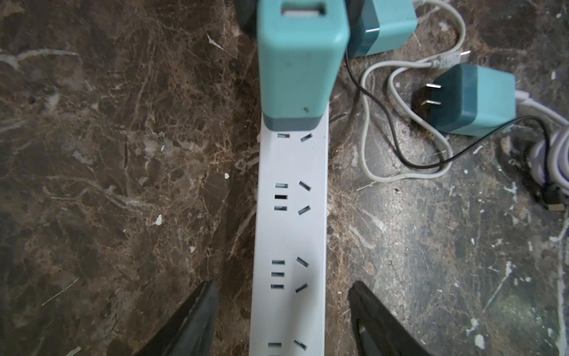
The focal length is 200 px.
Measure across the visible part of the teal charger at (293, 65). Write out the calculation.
Real size: about 2.4 cm
Edges: (259, 65), (339, 65)
Size in the image = 339 - 259 = 80 px
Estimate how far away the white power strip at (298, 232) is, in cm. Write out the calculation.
Real size: about 4.2 cm
Edges: (255, 231), (326, 233)
Size in the image = sqrt((326 - 255)^2 + (233 - 231)^2) = 71 px
Distance from the camera = focal length * real size / size in the image = 200 * 4.2 / 71 = 11.8 cm
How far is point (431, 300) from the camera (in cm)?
15.0
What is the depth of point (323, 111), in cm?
7.9
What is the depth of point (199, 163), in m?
0.15
